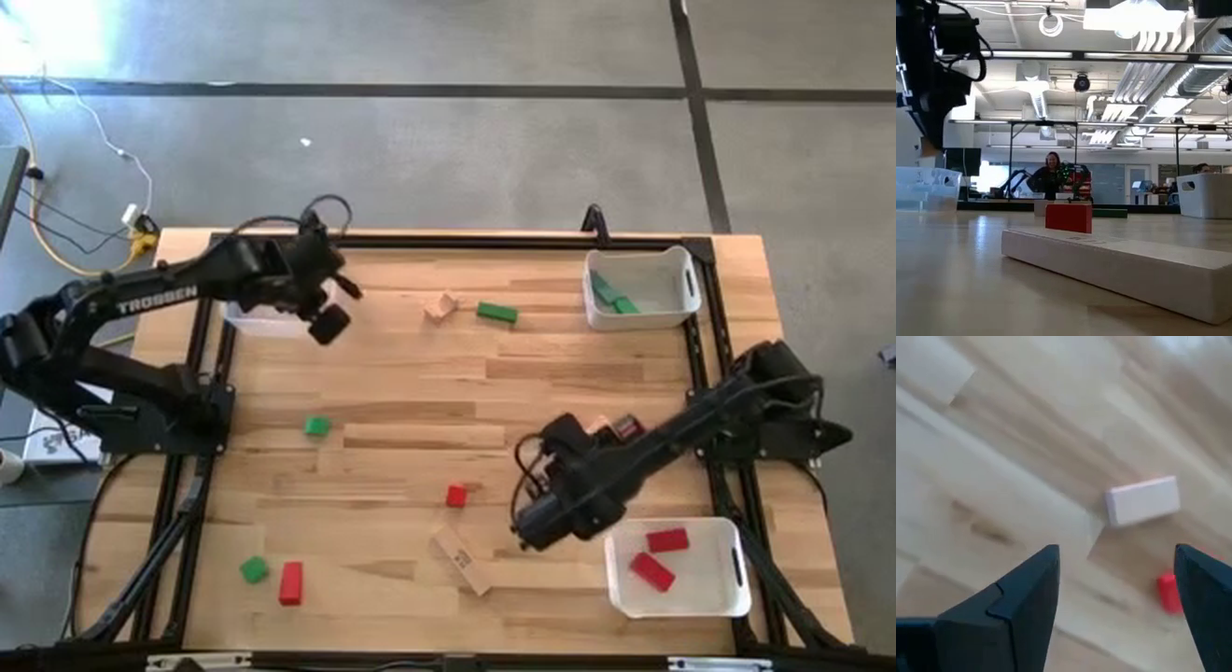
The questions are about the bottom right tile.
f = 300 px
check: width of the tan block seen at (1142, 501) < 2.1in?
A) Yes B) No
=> A
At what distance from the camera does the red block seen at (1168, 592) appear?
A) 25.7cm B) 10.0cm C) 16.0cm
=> A
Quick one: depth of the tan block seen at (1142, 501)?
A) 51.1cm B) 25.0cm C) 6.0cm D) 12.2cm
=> B
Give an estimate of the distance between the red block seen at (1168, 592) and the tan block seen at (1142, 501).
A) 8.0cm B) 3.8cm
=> A
